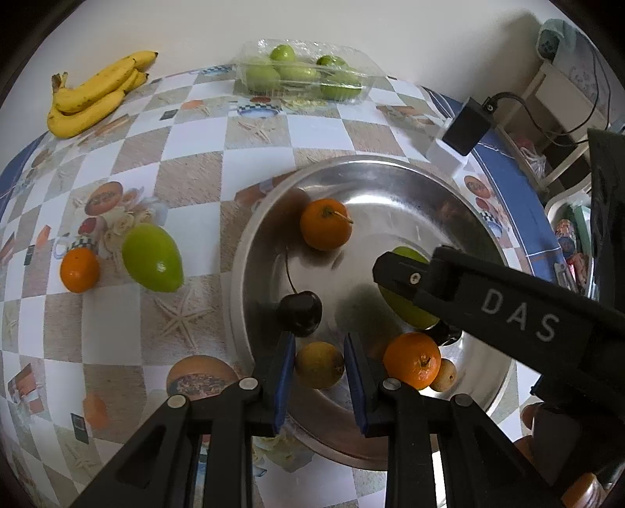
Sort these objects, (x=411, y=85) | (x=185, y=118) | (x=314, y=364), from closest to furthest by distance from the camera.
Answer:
(x=314, y=364)
(x=185, y=118)
(x=411, y=85)

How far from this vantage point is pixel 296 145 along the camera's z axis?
0.214 metres

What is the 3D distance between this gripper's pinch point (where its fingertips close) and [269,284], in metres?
0.048

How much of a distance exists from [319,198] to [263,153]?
3.14 inches

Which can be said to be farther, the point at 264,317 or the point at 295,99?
the point at 295,99

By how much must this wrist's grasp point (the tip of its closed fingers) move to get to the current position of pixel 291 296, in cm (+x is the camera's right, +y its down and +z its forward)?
(-1.5, -2.2, 1.9)

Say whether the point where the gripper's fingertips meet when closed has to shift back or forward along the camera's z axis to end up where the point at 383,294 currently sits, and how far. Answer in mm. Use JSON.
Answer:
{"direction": "forward", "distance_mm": 24}

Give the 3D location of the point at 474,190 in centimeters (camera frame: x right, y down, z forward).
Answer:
(21.1, -11.3, 25.5)

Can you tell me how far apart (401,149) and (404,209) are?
102mm

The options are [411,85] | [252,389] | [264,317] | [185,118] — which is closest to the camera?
[252,389]

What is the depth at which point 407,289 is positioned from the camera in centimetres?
10.7

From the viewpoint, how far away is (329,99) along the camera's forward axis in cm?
25.2

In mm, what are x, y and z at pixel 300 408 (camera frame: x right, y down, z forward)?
(-9, 76, 122)

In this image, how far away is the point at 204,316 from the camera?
0.149 metres

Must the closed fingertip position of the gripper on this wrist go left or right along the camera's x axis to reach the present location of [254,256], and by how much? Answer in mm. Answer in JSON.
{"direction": "left", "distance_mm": 37}

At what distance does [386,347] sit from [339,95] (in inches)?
11.66

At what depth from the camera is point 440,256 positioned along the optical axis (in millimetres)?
61

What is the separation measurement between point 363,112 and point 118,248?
1.046ft

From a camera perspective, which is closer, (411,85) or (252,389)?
(252,389)

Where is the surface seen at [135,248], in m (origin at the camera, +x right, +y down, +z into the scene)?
(-0.115, -0.017, 0.120)

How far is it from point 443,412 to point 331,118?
0.294 metres

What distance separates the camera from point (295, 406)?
0.120 m

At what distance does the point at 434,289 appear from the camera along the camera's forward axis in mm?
60

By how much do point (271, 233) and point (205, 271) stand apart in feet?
0.183

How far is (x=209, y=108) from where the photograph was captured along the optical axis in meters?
0.218

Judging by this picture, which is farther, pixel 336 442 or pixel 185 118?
pixel 185 118

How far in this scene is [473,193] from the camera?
0.251 metres
